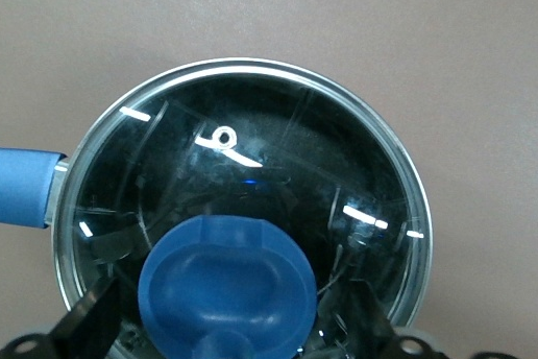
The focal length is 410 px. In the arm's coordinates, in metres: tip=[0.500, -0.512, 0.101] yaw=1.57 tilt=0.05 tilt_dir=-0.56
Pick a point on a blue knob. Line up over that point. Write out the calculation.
Blue knob: pixel (226, 291)
Spot straight below the gripper: (234, 288)
Offset right in the image ≈ 0.000 m
Offset up in the image ≈ 0.012 m
Image right, in the arm's axes = (cos(yaw), sin(yaw)) = (cos(1.57), sin(1.57)) = (0.001, 1.000)
Image up, in the arm's axes = (-sin(yaw), cos(yaw)) = (-1.000, 0.001)
Move = offset right × image right + offset up × image up = 0.000 × (0.001, 1.000) + 0.012 × (-1.000, 0.001) = (-0.012, 0.000) m
Target = tip + move = (0.500, -0.512) + (-0.012, 0.000) = (0.488, -0.512) m
Distance to move = √((-0.012)² + 0.000²) = 0.012 m
Already lined up (within 0.02 m)? 0.012 < 0.02, so yes
